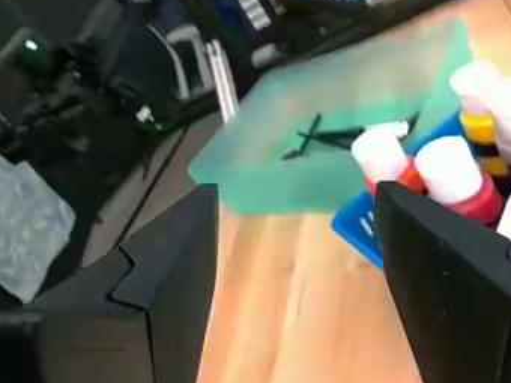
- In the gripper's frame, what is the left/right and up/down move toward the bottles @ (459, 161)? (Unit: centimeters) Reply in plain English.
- You'd move 8.7 cm right and 4.6 cm down.
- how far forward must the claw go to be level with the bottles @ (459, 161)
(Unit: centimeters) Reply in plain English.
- 12.5 cm forward.
